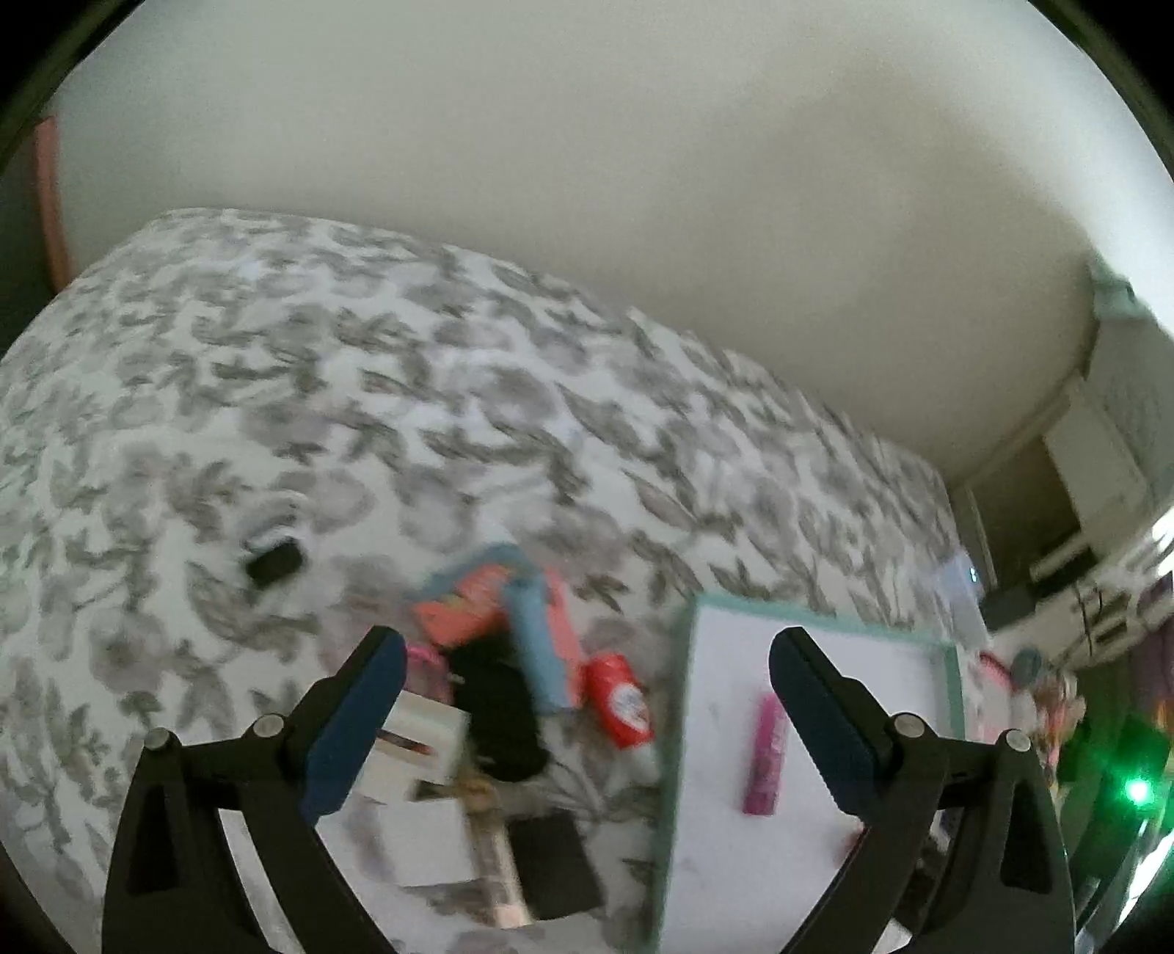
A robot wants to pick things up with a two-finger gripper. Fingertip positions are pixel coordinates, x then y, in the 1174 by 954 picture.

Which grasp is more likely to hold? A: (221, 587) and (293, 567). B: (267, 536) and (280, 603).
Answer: B

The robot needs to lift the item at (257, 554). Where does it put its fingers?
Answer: [[269, 527], [291, 607]]

